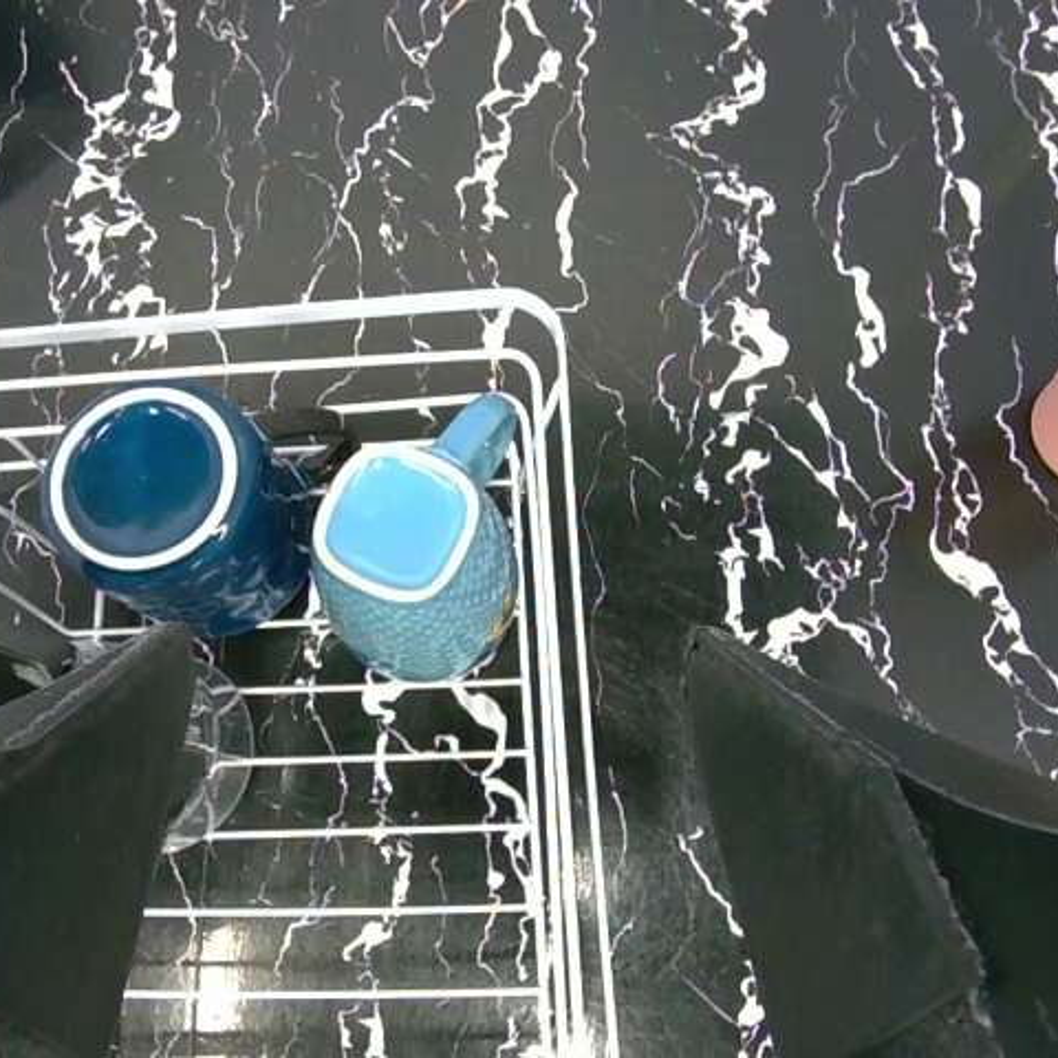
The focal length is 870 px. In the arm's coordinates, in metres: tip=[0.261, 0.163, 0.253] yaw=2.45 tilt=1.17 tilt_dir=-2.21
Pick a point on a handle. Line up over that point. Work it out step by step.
Handle: at (479, 439)
Going straight down, the gripper lands at: (512, 741)
Error right in the image ~ -0.003 m
Error up in the image ~ 0.100 m
Image right, in the arm's axes = (cos(yaw), sin(yaw)) = (cos(2.45), sin(2.45)) = (-0.770, 0.638)
Image up, in the arm's axes = (-sin(yaw), cos(yaw)) = (-0.638, -0.770)
Move = error right * image right + error up * image up = -0.003 * (-0.770, 0.638) + 0.100 * (-0.638, -0.770) = (-0.061, -0.079) m
Goal = tip + move = (0.261, 0.163) + (-0.061, -0.079) = (0.200, 0.084) m
Distance to move = sqrt((-0.061)**2 + (-0.079)**2) = 0.100 m
Lined up to begin with (within 0.02 m)? 0.100 >= 0.02, so no
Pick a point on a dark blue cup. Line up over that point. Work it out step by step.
Dark blue cup: at (170, 501)
Going straight down, the gripper lands at: (512, 741)
Error right in the image ~ -0.113 m
Error up in the image ~ 0.079 m
Image right, in the arm's axes = (cos(yaw), sin(yaw)) = (cos(2.45), sin(2.45)) = (-0.770, 0.638)
Image up, in the arm's axes = (-sin(yaw), cos(yaw)) = (-0.638, -0.770)
Move = error right * image right + error up * image up = -0.113 * (-0.770, 0.638) + 0.079 * (-0.638, -0.770) = (0.037, -0.133) m
Goal = tip + move = (0.261, 0.163) + (0.037, -0.133) = (0.298, 0.030) m
Distance to move = sqrt(0.037**2 + (-0.133)**2) = 0.138 m
Lined up to begin with (within 0.02 m)? 0.138 >= 0.02, so no
